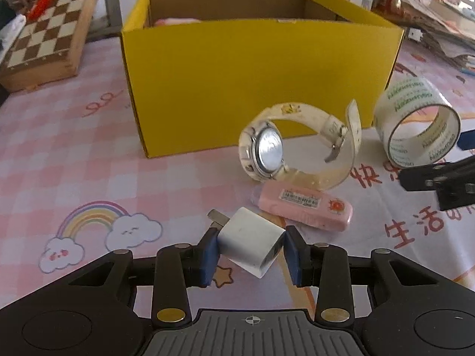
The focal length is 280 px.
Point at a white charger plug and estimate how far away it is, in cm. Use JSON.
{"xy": [251, 244], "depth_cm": 13.0}
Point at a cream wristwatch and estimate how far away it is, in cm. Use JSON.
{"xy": [291, 147], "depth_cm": 25.9}
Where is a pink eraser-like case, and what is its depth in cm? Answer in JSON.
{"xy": [304, 205], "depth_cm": 19.1}
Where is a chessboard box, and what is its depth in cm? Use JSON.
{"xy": [52, 31], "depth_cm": 31.7}
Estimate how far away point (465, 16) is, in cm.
41.8
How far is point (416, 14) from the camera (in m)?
0.48
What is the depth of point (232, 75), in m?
0.20
